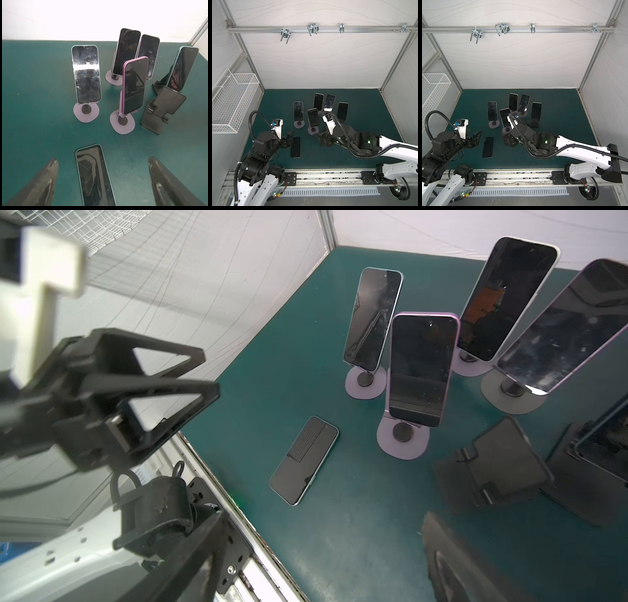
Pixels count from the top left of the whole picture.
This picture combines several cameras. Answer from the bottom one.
how far sideways is the empty black phone stand @ column 490, row 468 from the tool tip right 7.7 inches
What is the forward (approach-axis) distance from the jaw tips to the empty black phone stand @ column 490, row 468? 5.2 inches
